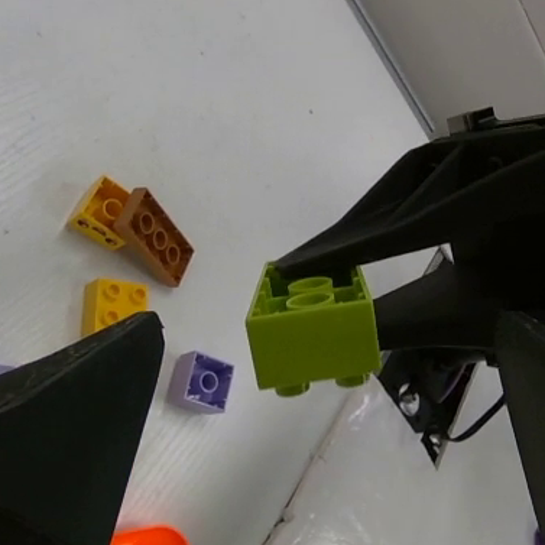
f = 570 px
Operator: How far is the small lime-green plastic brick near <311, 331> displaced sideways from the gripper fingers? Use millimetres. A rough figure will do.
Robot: left 3mm
